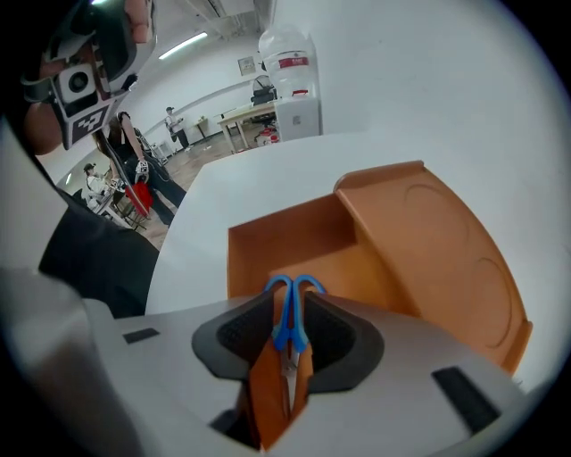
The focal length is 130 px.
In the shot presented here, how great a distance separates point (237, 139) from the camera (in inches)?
105.63

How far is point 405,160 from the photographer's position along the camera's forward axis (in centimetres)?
25.6

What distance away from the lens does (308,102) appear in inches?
25.48

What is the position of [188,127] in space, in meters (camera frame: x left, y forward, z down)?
(3.018, 3.057, -3.083)

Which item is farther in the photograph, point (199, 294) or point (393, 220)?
point (199, 294)

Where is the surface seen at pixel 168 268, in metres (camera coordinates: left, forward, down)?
(0.208, 0.187, 0.073)

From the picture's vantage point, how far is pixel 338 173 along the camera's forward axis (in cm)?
25.3

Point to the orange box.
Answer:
[294,235]

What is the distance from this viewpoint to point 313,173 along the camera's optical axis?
0.865 ft

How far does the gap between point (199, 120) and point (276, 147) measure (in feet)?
15.495

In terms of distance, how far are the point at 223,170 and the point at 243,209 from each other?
19.0cm

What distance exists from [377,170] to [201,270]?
0.860 feet

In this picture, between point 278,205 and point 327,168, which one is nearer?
point 278,205

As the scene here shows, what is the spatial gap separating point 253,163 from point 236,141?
3050mm

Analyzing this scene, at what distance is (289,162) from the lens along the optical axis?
0.305 metres

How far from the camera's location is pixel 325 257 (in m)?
0.161

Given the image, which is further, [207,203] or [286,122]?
[286,122]

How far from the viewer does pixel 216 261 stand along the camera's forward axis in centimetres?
18.1
